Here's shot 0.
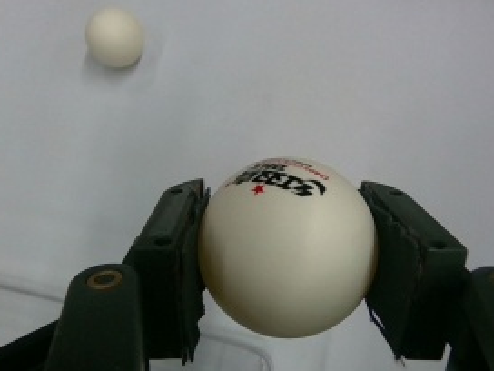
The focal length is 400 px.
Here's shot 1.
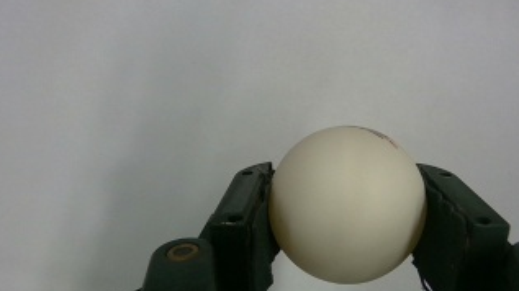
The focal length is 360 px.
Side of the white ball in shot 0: left.
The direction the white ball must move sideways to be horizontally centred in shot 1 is left.
